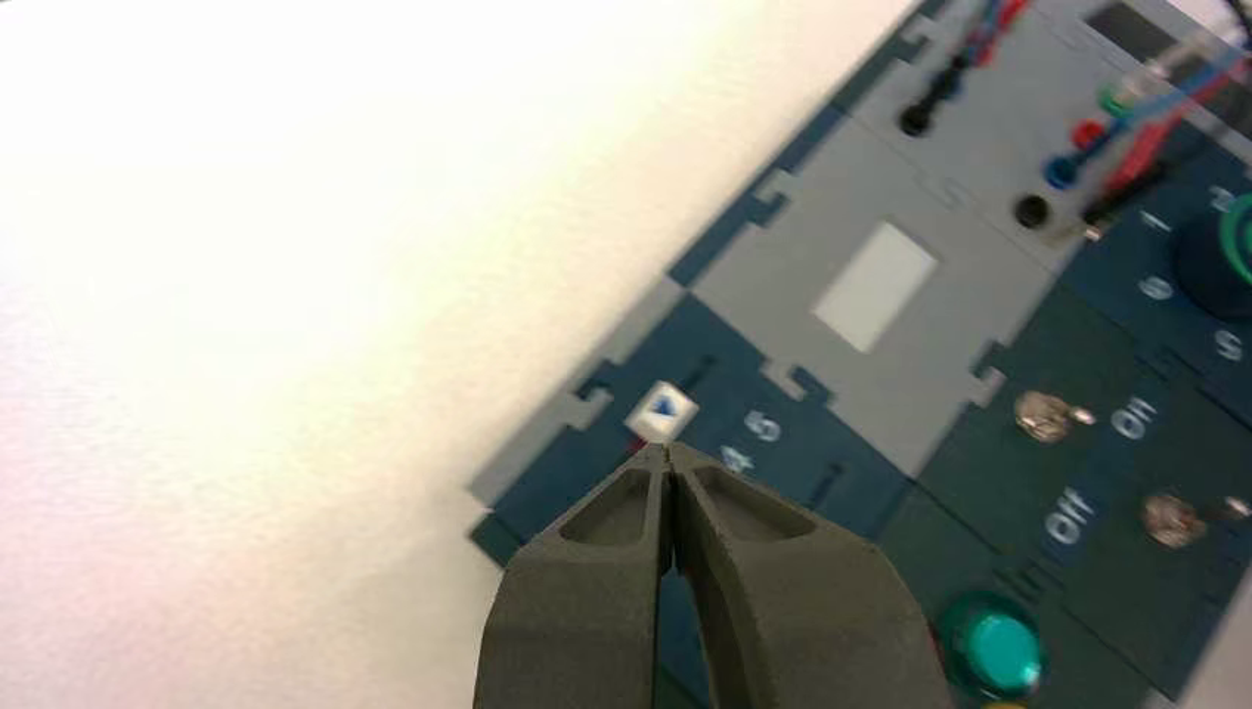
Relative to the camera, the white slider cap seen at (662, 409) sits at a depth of 20.2 centimeters.
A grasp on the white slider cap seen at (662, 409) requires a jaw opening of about 1.6 centimeters.
